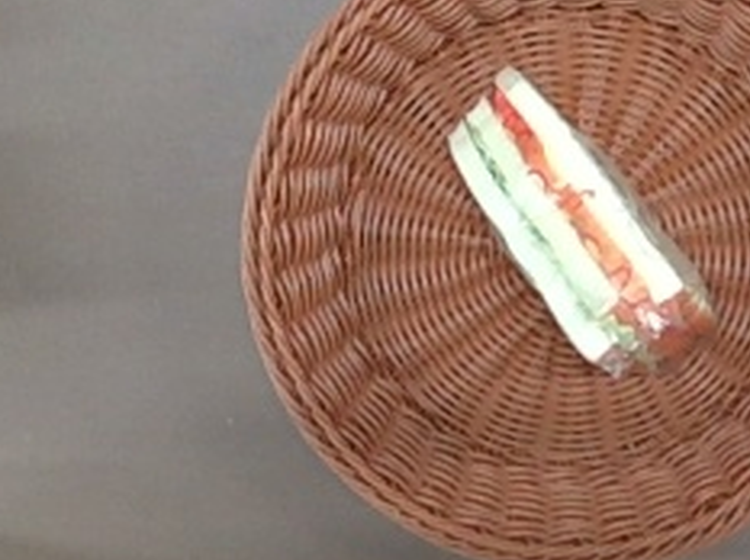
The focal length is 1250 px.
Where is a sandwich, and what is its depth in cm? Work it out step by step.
Pixel: (577, 223)
Endpoints: (518, 270), (620, 186)
Apparent size = √((620 - 518)² + (270 - 186)²) = 132 px
Physical size ≈ 5.3 cm
Depth = focal length · physical size / apparent size = 1250 · 5.3 / 132 = 50.2 cm
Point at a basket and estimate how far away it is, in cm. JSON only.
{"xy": [387, 394], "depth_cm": 60.8}
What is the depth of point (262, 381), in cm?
62.8
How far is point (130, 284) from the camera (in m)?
0.62
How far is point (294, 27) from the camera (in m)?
0.59
